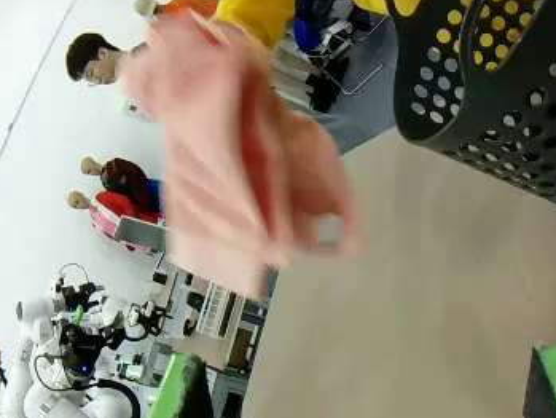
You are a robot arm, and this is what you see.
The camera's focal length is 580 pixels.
The spot at pixel (357,123) appears at a camera distance of 3.64 m.
The spot at pixel (415,267) appears at a camera distance of 0.79 m.
The spot at pixel (61,134) appears at a camera distance of 4.13 m.
The spot at pixel (290,366) appears at a camera distance of 1.08 m.
